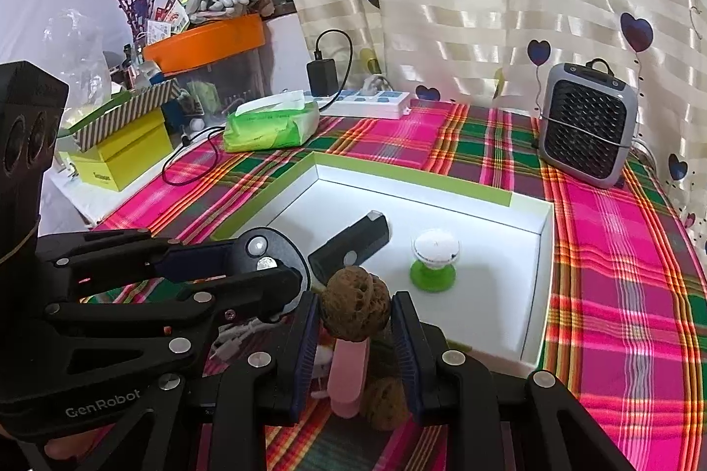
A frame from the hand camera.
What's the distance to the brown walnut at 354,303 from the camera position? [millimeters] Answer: 110
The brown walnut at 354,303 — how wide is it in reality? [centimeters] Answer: 2.8
